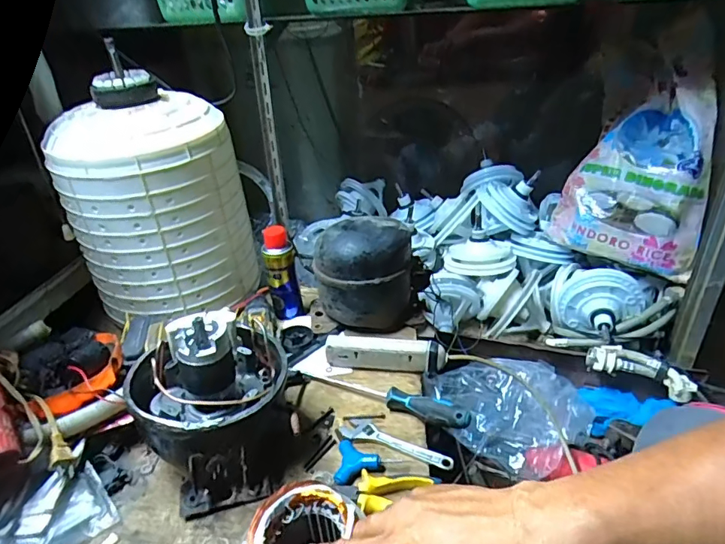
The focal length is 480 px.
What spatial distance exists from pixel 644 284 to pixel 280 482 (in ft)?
2.53

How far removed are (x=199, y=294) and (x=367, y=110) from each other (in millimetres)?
1067

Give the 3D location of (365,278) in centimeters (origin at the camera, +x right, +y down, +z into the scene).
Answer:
(0.4, 0.9, 71.8)

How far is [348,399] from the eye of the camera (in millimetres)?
676

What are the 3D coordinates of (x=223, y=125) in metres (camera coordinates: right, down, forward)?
(-0.222, -0.234, 0.770)

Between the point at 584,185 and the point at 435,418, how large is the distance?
0.55 m

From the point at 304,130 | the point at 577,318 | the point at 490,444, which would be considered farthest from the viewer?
the point at 304,130

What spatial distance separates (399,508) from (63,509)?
0.40m

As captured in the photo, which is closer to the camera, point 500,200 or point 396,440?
point 396,440

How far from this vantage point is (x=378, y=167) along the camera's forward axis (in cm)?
144.6

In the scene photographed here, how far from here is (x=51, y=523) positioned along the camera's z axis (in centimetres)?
50.5

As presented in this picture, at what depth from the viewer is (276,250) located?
0.77 metres

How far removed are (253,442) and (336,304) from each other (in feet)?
0.79

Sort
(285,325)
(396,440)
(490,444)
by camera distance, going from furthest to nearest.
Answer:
1. (285,325)
2. (490,444)
3. (396,440)

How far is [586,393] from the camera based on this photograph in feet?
2.78

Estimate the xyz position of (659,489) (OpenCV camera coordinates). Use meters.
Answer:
(0.188, 0.138, 0.305)

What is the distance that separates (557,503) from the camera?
0.31 m

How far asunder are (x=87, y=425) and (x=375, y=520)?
0.41 m

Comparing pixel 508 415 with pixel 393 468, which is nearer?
pixel 393 468

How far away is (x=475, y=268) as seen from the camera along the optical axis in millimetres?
966

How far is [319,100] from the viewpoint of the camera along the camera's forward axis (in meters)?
1.22

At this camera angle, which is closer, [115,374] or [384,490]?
[384,490]

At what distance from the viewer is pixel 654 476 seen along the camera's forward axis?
0.31 meters
